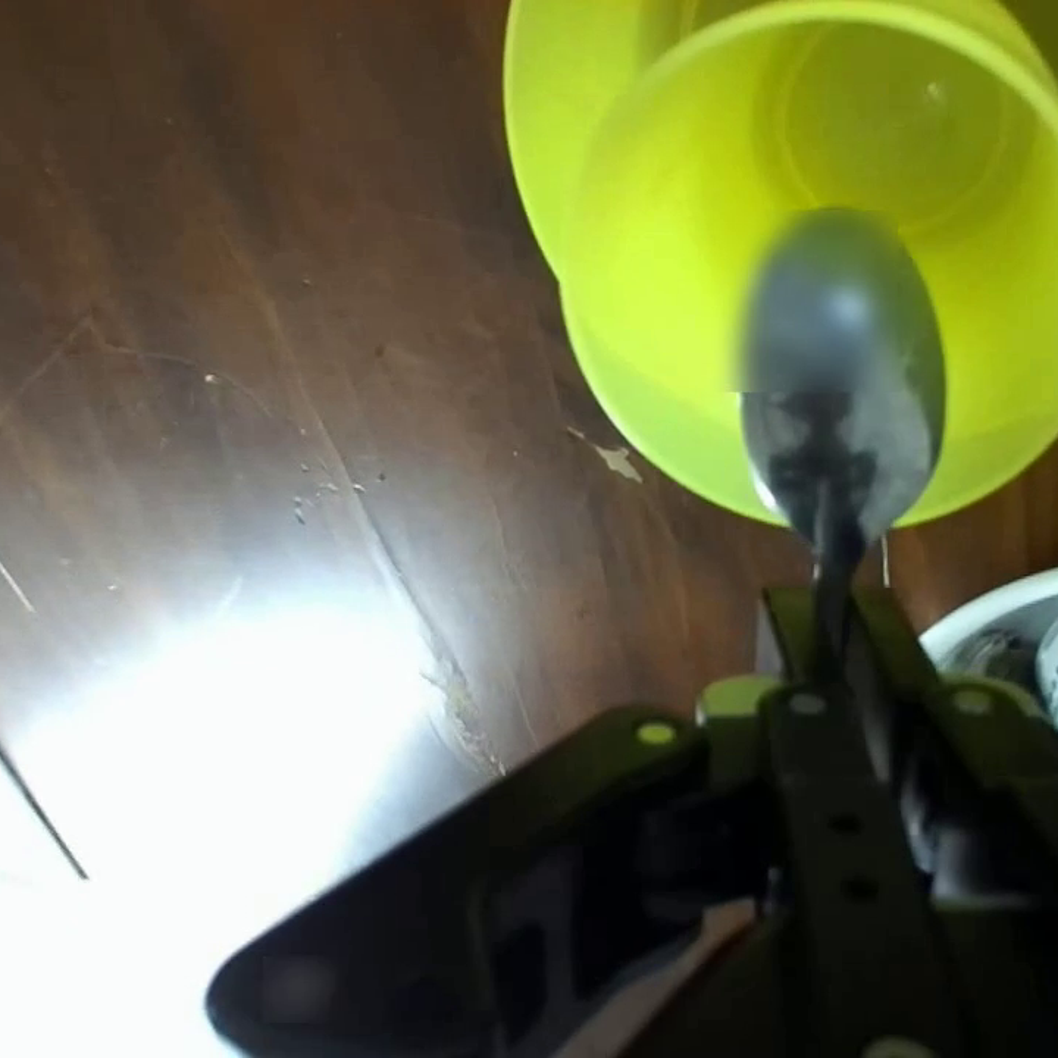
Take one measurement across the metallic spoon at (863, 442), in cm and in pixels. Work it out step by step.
Real size ≈ 2.7 cm
Endpoints: (744, 442), (939, 442)
Size in pixels = 939 − 744 = 195 px
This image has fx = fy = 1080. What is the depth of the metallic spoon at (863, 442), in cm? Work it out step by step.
Depth = focal length × real size / size in pixels = 1080 × 2.7 / 195 = 15.0 cm
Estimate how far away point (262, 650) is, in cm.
39.2
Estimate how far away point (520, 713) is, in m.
0.371
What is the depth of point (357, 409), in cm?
30.9
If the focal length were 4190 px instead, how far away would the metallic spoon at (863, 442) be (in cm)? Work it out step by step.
Depth = focal length × real size / size in pixels = 4190 × 2.7 / 195 = 58.0 cm
